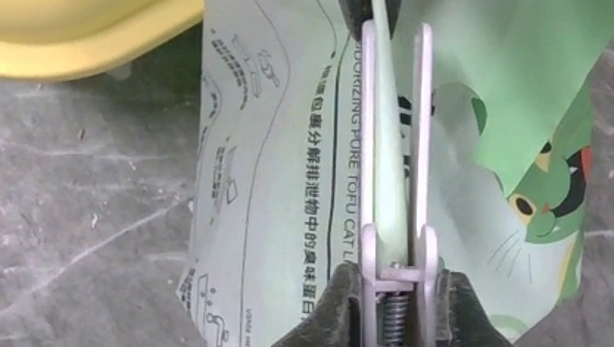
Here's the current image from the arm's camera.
**Question:** What margin of depth does pixel <5, 191> have over pixel <424, 287>? Reply in plain English.
**Answer:** From the camera, pixel <5, 191> is more distant than pixel <424, 287> by 0.194 m.

**Question:** Need depth of pixel <439, 330> from the camera. Reply in plain English.
**Answer:** From where the picture was taken, pixel <439, 330> is about 0.106 m away.

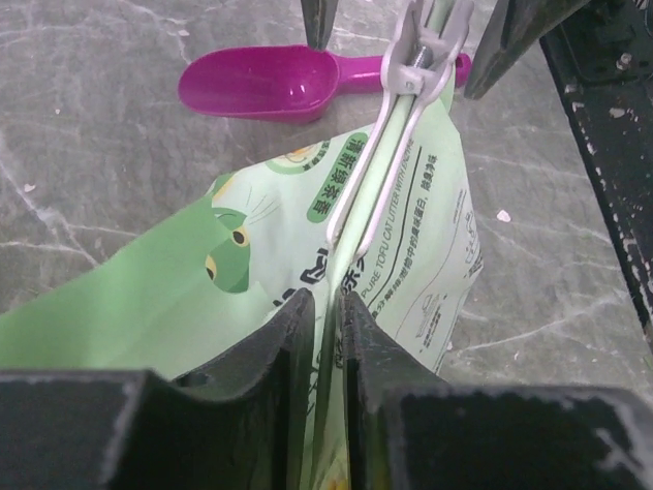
**Question:** Need depth of pixel <374, 184> from the camera. Reply in plain English.
**Answer:** From where the picture was taken, pixel <374, 184> is about 0.154 m away.

